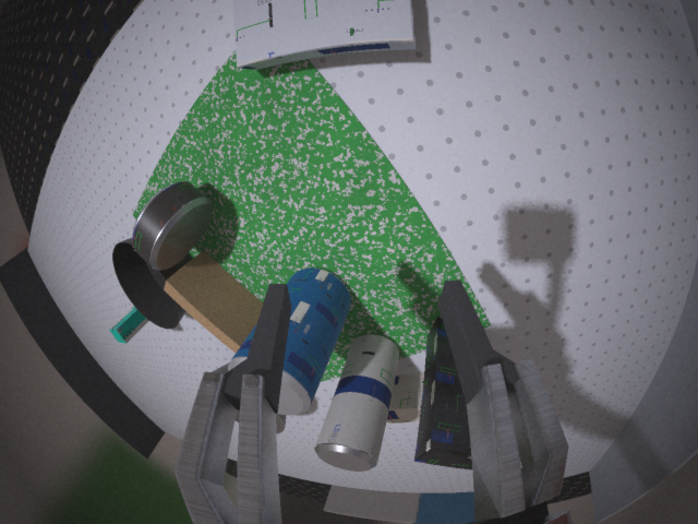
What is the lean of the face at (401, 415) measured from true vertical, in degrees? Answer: about 90 degrees
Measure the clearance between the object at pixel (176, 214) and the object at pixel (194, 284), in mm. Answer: about 8 mm
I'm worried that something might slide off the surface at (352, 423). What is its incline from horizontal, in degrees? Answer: about 90 degrees
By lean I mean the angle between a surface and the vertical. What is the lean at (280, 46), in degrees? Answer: about 90 degrees
